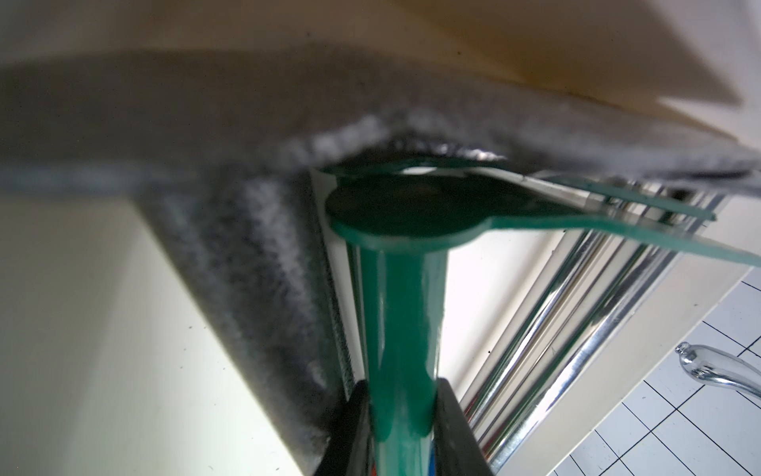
**Question:** teleop check: sideways distance from claw to the green shaft near (400, 420)? Answer in a sentence.
**Answer:** The left/right displacement of the green shaft near (400, 420) relative to the tool tip is 0.002 metres right.

